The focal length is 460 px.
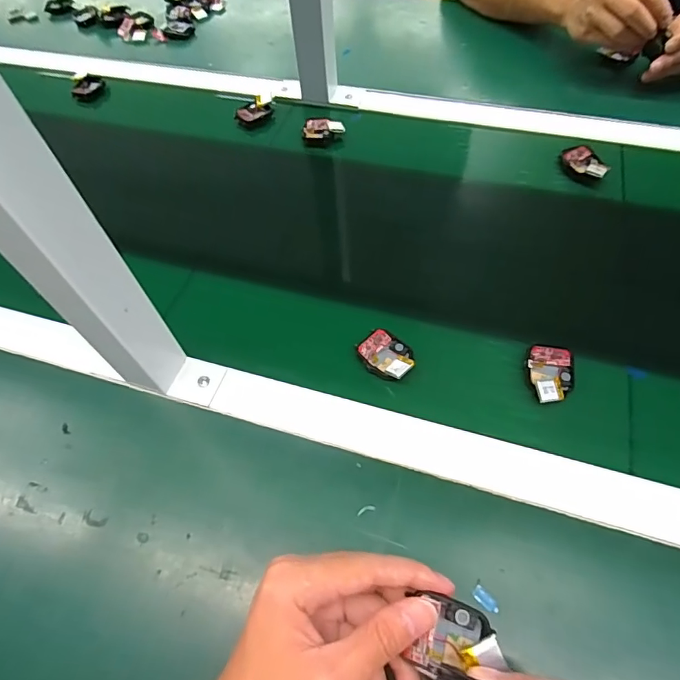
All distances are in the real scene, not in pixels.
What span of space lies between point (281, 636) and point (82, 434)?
0.829 ft

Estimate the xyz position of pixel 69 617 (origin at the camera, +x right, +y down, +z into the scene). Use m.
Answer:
(-0.181, 0.186, 0.311)

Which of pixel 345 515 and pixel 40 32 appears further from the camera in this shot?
pixel 40 32

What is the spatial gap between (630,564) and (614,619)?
0.04 m

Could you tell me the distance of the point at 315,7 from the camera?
518 mm

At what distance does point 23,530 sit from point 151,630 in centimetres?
12.8

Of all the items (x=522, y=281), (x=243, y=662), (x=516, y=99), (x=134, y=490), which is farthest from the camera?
(x=516, y=99)

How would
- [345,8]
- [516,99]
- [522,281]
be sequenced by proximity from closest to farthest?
[522,281], [516,99], [345,8]

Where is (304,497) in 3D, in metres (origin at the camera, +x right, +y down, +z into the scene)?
(-0.026, 0.117, 0.345)

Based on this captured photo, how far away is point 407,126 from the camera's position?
58.5cm

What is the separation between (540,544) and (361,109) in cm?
54.0

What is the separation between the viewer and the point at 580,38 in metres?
0.59

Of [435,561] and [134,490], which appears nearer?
[435,561]

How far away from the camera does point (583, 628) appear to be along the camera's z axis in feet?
0.97

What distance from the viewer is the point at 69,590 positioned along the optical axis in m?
0.32

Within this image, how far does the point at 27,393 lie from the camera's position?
15.89 inches

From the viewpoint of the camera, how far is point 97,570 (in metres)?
0.33

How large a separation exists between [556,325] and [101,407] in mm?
450

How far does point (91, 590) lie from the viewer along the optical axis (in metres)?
0.32

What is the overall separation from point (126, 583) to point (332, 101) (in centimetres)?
58.0

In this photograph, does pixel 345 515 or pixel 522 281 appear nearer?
pixel 345 515

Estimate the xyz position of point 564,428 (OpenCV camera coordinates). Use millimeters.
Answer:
(180, 71, 372)

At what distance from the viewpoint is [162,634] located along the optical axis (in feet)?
1.00
